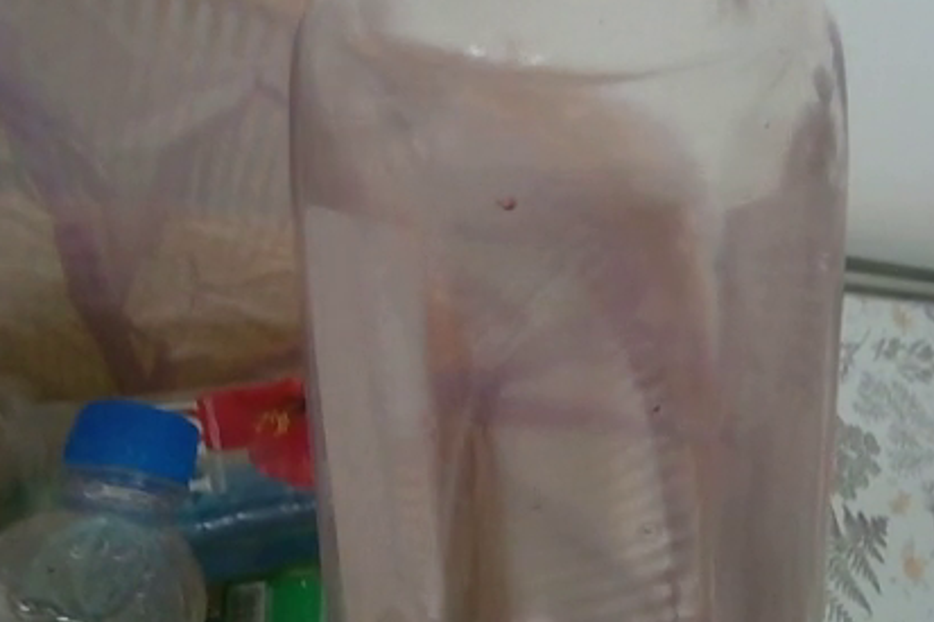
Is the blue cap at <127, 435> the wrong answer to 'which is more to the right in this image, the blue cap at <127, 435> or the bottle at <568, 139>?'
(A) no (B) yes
B
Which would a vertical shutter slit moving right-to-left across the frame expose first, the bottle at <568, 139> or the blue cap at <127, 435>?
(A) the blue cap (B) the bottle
B
